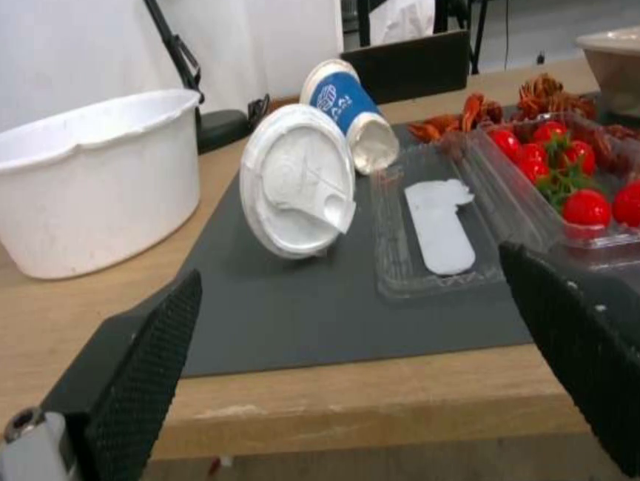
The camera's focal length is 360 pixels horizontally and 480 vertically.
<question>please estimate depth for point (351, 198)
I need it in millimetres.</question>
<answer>About 272 millimetres</answer>
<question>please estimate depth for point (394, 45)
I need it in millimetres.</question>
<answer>About 634 millimetres</answer>
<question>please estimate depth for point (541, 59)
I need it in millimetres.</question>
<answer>About 2550 millimetres</answer>
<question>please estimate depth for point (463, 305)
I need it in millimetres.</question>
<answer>About 223 millimetres</answer>
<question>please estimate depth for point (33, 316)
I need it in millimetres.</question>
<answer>About 299 millimetres</answer>
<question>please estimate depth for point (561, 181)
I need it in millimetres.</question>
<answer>About 285 millimetres</answer>
